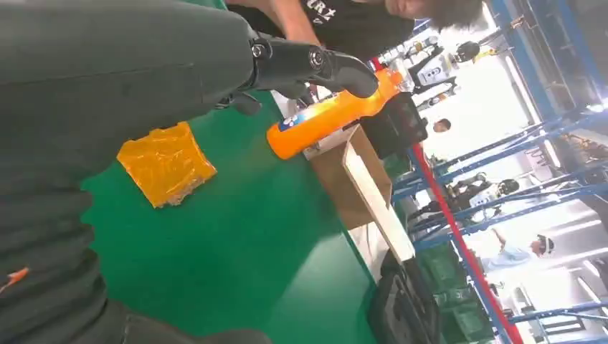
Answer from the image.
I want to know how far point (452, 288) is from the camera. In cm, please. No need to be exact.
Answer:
about 260 cm
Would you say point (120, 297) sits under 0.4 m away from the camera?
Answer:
yes
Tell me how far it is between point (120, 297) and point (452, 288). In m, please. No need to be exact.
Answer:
about 2.85 m
